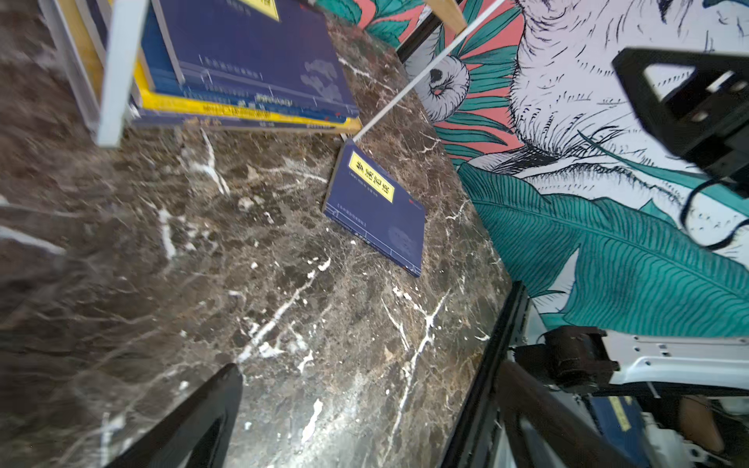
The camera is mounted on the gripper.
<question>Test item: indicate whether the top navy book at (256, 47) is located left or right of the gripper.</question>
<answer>left</answer>
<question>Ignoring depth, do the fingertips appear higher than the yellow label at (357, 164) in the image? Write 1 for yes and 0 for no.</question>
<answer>0</answer>
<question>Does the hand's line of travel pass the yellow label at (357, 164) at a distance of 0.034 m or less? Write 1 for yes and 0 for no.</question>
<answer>1</answer>
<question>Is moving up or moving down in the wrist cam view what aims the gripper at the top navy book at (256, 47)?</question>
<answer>up</answer>
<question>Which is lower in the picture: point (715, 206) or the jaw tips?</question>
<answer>the jaw tips</answer>
